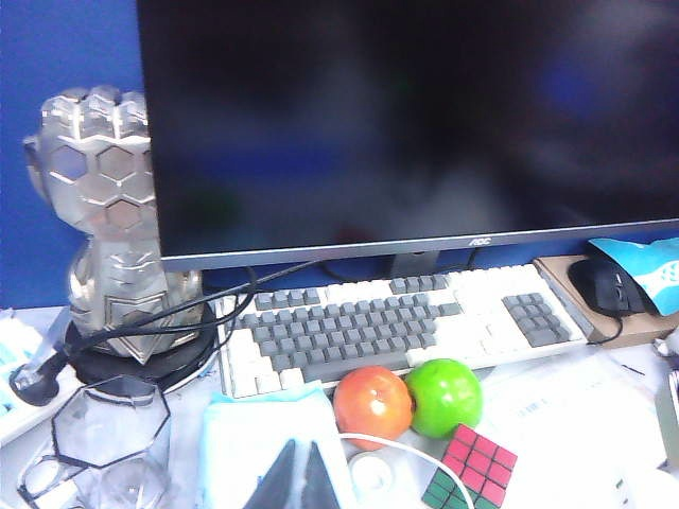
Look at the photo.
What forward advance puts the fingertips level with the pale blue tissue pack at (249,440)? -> 22.2 centimetres.
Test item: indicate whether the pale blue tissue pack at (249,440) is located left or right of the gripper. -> Left.
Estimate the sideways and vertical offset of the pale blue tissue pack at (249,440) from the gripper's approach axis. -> Left 7.8 centimetres, down 26.2 centimetres.
